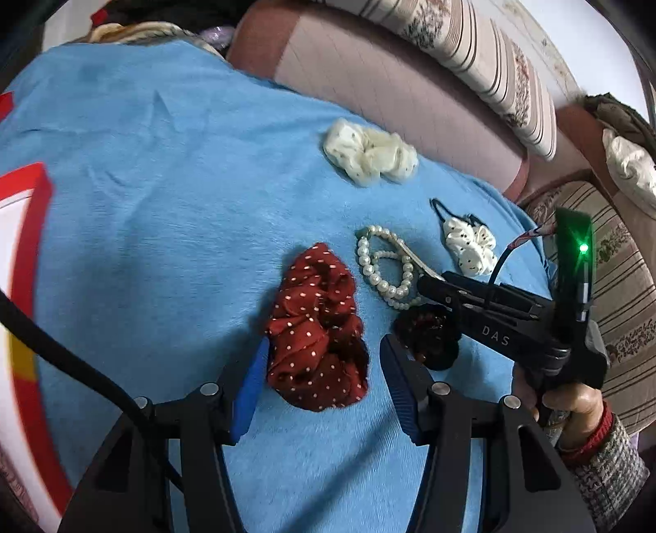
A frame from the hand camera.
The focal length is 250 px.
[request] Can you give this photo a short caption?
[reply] Hair accessories between robot grippers
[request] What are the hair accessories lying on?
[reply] A light blue cloth
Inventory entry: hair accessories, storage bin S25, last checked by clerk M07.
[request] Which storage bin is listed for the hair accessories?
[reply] The hair accessories are listed in storage bin S25.
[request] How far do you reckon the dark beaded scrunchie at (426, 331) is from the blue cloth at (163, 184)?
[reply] The actual distance between the dark beaded scrunchie at (426, 331) and the blue cloth at (163, 184) is close to 9.2 in.
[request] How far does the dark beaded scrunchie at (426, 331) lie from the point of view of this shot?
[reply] By my estimate, the dark beaded scrunchie at (426, 331) is 7.5 in from the camera.
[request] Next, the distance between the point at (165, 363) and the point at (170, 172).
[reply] Going straight from the point at (165, 363) to the point at (170, 172) covers 5.5 in.
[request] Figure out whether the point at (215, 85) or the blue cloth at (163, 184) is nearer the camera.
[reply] In the depth comparison of the blue cloth at (163, 184) and the point at (215, 85), the closer one is the blue cloth at (163, 184).
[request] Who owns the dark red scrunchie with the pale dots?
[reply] Can't tell from the photo.
